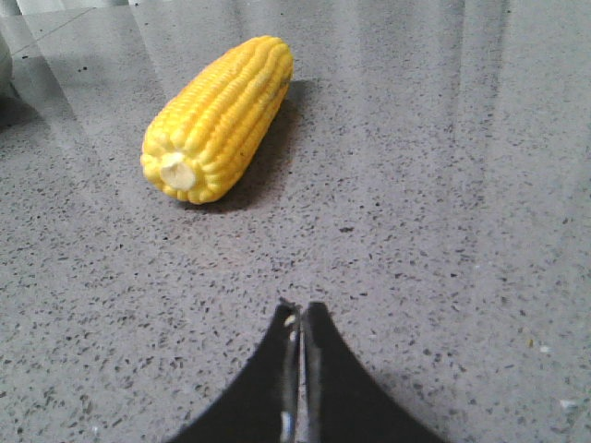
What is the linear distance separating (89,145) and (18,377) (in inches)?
7.00

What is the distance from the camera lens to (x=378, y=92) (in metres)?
0.310

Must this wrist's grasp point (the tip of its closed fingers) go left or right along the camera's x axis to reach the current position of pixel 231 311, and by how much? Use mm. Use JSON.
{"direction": "left", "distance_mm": 27}

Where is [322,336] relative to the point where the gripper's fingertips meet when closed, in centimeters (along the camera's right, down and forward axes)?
(0.4, -0.6, -2.2)

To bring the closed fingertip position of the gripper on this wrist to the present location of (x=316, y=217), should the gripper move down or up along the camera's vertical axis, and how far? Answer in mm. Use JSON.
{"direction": "up", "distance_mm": 29}

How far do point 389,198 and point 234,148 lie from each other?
0.078 m

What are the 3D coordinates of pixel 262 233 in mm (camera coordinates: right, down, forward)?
(-17, 10, 209)

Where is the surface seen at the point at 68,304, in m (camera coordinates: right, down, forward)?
(-0.096, 0.038, 0.190)

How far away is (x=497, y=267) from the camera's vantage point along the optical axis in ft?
0.576

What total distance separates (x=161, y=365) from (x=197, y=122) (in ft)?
0.351

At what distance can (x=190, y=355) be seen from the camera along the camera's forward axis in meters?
0.162

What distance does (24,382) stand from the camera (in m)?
0.162

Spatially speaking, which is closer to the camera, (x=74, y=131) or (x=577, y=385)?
(x=577, y=385)

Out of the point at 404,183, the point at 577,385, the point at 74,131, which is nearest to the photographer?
the point at 577,385

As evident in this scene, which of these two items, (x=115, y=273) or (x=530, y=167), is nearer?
(x=115, y=273)

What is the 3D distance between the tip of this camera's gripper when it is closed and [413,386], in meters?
0.049

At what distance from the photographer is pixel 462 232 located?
19.3 cm

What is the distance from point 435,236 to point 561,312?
5.4 cm

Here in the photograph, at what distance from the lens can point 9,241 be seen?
0.753 ft

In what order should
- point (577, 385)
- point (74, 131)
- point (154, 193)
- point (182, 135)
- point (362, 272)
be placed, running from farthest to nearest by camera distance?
1. point (74, 131)
2. point (154, 193)
3. point (182, 135)
4. point (362, 272)
5. point (577, 385)

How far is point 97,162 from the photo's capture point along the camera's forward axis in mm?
283

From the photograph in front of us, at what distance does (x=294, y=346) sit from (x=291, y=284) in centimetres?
9.0

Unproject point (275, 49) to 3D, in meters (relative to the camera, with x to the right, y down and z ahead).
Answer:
(-0.015, -0.105, 0.294)

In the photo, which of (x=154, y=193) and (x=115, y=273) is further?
(x=154, y=193)

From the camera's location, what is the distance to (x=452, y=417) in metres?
0.134

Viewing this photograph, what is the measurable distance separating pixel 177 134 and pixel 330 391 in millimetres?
155

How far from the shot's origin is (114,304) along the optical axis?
187 mm
